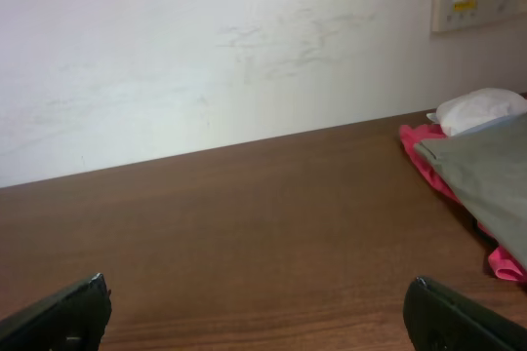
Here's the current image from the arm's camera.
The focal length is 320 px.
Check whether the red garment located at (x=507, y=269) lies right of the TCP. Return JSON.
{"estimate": true}
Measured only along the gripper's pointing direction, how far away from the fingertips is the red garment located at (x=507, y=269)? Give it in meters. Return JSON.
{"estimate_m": 0.141}
